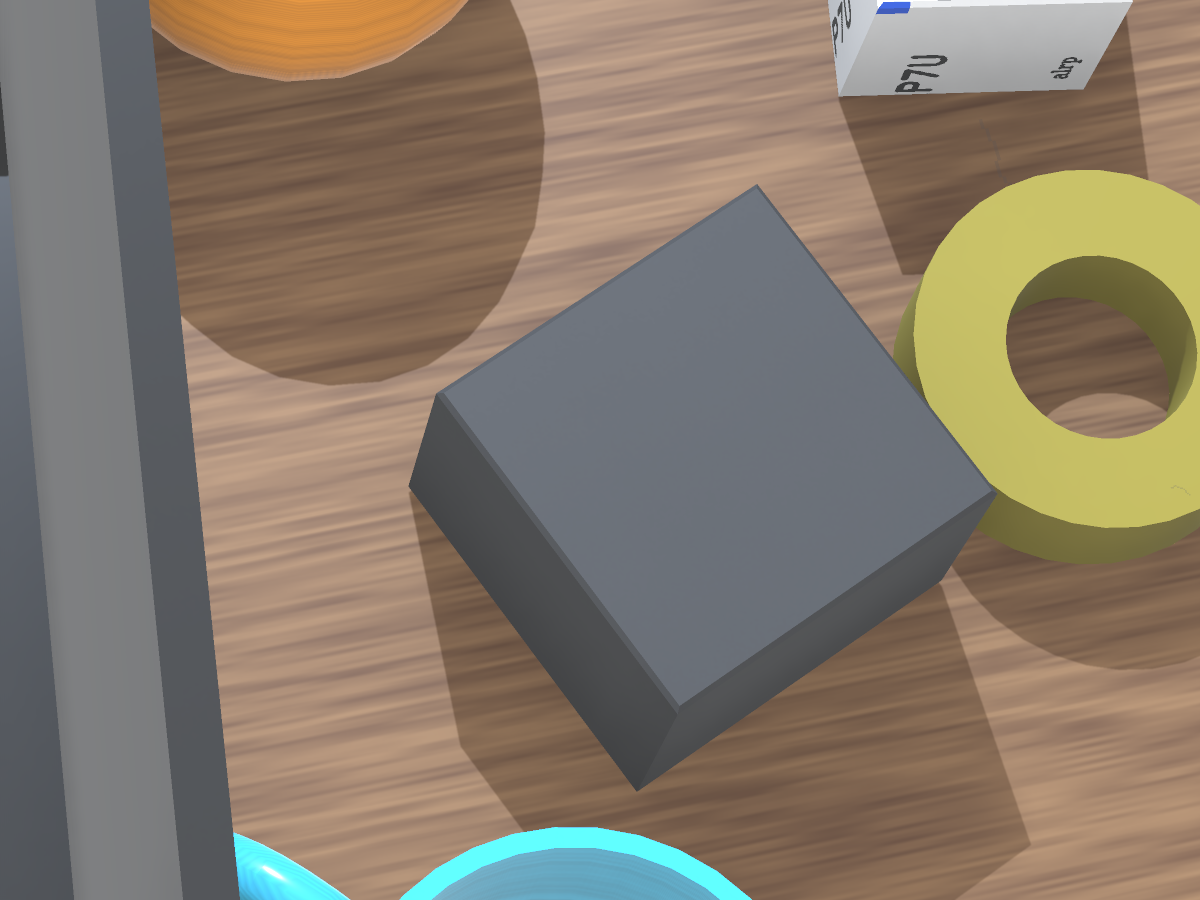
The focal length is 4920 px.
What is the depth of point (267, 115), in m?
0.818
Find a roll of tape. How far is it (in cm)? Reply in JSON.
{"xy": [983, 402], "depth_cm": 79.8}
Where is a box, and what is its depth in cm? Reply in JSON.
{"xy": [696, 485], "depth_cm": 75.8}
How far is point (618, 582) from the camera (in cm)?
75.1
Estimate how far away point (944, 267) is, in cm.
80.5
